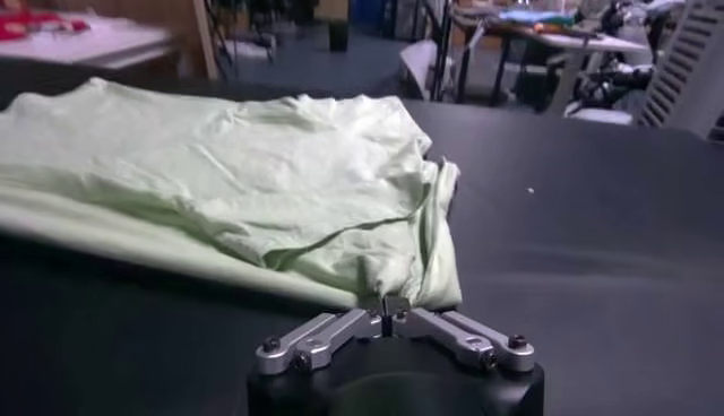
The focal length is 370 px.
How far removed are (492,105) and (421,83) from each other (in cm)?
70.0

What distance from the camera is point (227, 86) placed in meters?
0.624

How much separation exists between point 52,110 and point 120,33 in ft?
2.277

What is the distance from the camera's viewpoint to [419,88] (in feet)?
11.006

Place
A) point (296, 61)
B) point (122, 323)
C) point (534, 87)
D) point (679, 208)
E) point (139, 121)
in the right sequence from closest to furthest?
point (122, 323) < point (679, 208) < point (139, 121) < point (534, 87) < point (296, 61)

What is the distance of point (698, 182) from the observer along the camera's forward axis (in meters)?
0.422

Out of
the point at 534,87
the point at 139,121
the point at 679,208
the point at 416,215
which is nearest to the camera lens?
the point at 416,215

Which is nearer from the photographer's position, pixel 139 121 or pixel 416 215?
pixel 416 215

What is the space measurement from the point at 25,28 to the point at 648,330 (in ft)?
4.057

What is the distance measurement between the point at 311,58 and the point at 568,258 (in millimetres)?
4704

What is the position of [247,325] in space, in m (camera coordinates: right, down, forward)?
(-0.073, 0.070, 0.233)

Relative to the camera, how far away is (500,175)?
0.411 m

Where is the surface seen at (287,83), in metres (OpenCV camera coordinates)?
(-0.731, -1.254, 3.565)

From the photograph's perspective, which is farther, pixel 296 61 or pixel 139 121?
pixel 296 61

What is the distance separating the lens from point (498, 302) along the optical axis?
0.256 m

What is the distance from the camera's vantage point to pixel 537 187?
1.291 ft

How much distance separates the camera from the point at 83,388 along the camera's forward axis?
0.635 ft

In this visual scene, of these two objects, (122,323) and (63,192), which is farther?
(63,192)

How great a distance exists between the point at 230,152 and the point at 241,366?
0.847ft

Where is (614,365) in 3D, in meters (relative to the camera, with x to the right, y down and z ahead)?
(0.149, 0.090, 0.219)

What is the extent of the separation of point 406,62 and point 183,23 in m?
2.150

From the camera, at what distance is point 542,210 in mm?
356

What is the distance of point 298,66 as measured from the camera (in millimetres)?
4151
